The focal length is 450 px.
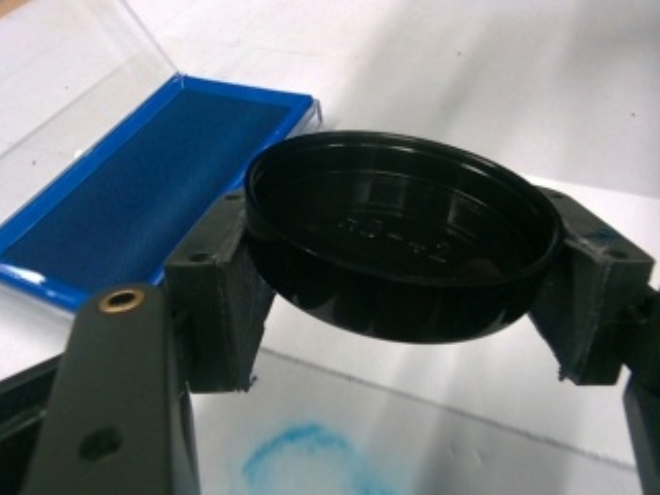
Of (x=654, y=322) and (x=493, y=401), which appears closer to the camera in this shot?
(x=654, y=322)

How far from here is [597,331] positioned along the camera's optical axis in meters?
0.073

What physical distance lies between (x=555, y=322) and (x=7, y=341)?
187mm

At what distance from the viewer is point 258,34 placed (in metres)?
0.301

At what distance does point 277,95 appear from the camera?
0.220m

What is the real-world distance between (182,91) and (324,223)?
0.171 metres

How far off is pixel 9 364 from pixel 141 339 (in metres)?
0.138

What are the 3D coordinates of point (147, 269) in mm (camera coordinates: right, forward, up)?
(-65, 166, -8)

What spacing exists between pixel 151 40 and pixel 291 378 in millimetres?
276

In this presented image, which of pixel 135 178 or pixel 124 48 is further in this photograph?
pixel 124 48

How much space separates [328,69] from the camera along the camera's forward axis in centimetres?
26.0

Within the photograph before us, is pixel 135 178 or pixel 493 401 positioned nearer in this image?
pixel 493 401

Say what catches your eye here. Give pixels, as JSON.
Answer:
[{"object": "black round cap", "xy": [403, 248]}]

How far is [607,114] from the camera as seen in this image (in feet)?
0.652

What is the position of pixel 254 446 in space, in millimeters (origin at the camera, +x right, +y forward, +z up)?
(-22, 134, -59)

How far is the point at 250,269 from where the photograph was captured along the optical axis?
0.290 feet

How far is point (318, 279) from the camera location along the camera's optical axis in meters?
0.070

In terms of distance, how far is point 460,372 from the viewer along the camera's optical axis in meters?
0.137
